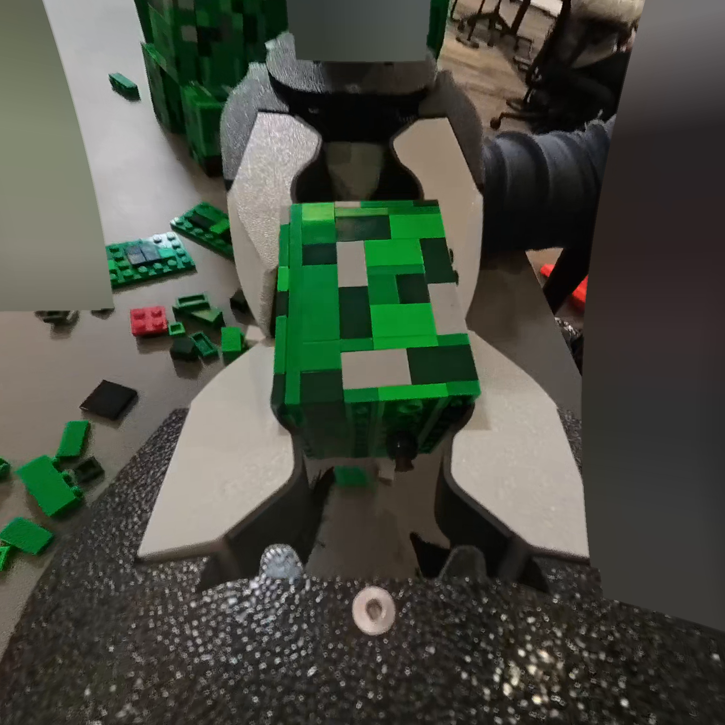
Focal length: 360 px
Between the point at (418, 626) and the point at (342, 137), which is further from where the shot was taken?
point at (342, 137)
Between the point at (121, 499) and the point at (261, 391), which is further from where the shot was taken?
point at (261, 391)
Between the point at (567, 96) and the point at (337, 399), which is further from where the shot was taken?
point at (567, 96)
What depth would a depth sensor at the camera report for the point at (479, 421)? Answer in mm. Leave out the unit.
86
